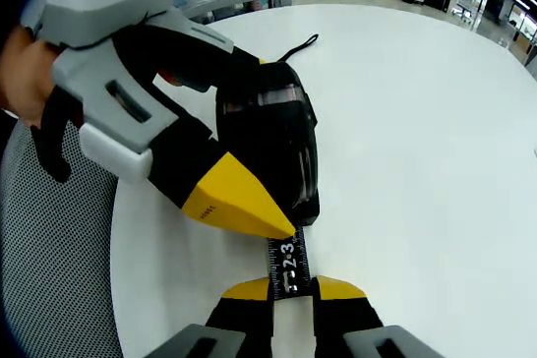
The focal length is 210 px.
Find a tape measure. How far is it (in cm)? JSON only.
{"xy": [290, 276], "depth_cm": 11.2}
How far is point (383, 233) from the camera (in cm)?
13.5
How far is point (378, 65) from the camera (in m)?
0.217
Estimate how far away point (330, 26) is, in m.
0.274
